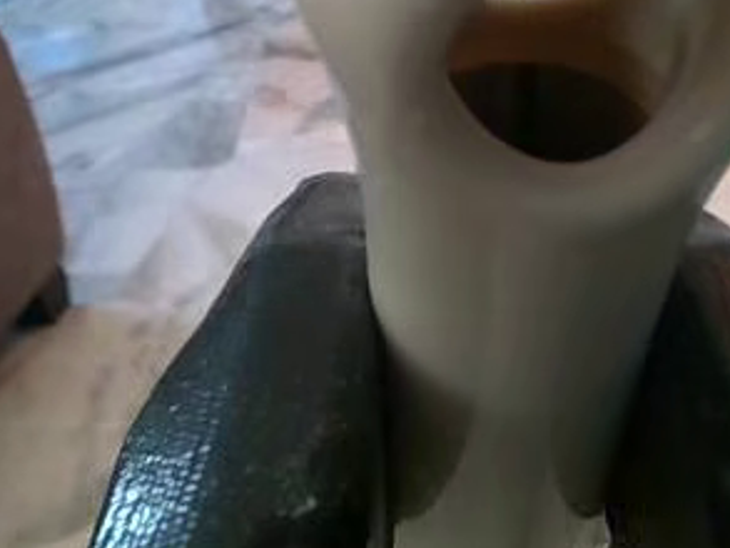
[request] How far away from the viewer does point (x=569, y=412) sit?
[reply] around 2.8 inches
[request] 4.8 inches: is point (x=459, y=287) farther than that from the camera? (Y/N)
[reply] N
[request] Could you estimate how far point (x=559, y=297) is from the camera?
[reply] around 2.5 inches
